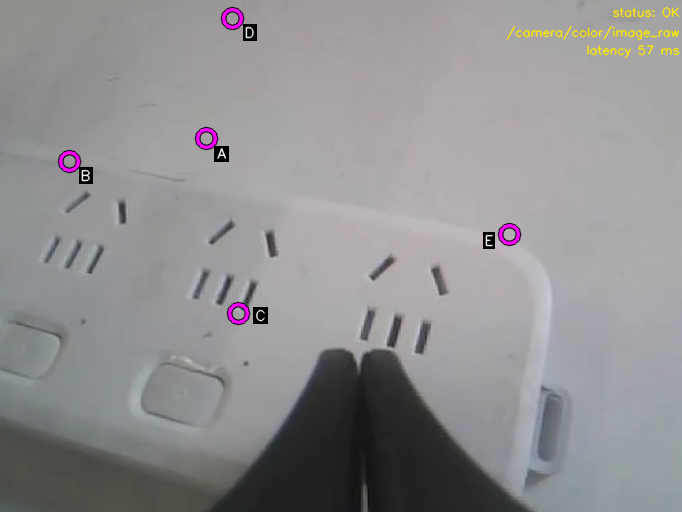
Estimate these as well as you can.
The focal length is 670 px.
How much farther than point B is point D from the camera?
3 in

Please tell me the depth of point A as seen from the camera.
8 in

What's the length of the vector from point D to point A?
2 in

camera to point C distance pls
6 in

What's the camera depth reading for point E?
7 in

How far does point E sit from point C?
3 in

